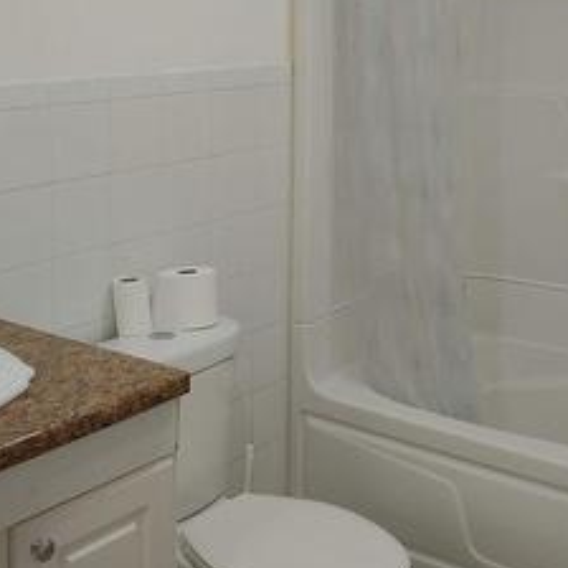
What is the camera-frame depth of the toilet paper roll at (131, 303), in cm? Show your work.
Opposite edges: (129, 275), (133, 338)
Physical size across the view ~ 13.2 cm
Size in pixels = sqrt((133 - 129)**2 + (338 - 275)**2) = 63 px
Focal length ~ 1060 px
Distance = focal length * physical size / size in pixels = 1060 * 13.2 / 63 = 222.1 cm
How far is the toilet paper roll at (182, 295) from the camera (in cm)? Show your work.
Opposite edges: (187, 265), (186, 332)
Physical size across the view ~ 14.5 cm
Size in pixels = sqrt((187 - 186)**2 + (332 - 265)**2) = 67 px
Distance = focal length * physical size / size in pixels = 1060 * 14.5 / 67 = 229.4 cm
